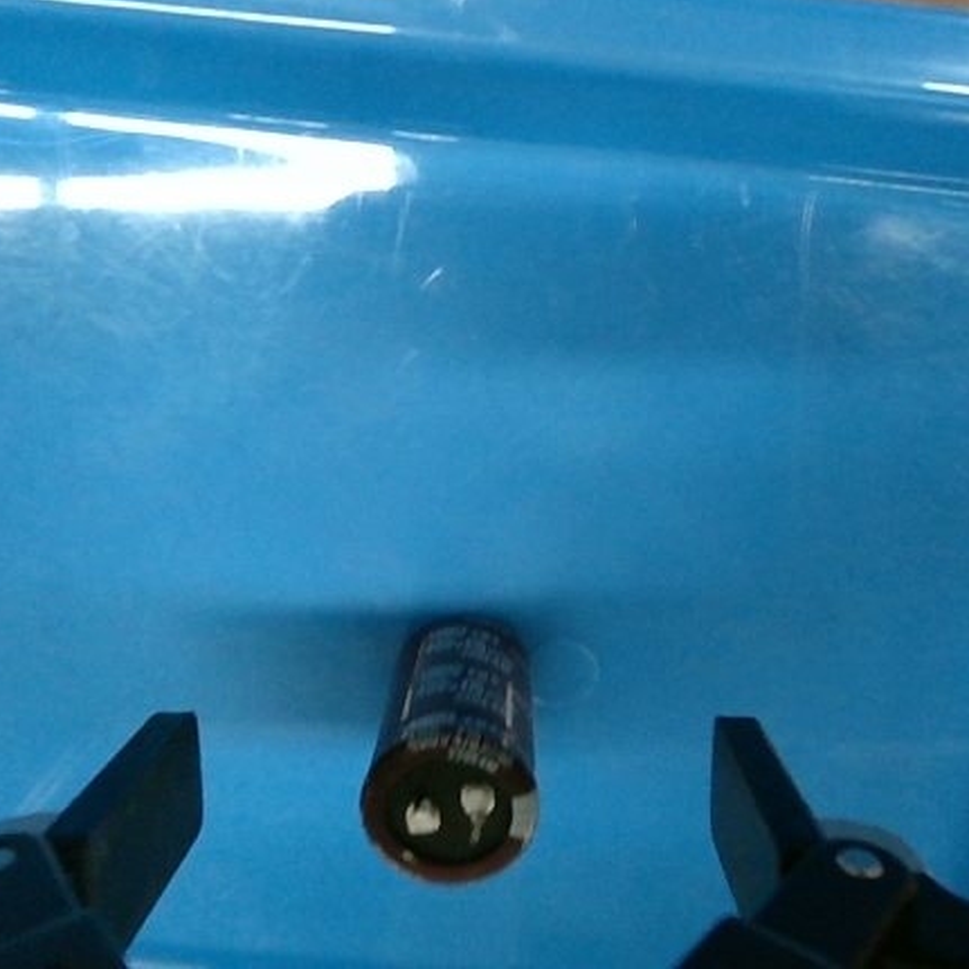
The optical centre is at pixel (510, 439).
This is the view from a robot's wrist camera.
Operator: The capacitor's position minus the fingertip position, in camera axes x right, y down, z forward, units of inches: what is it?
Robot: (0.0, -0.2, -0.8)
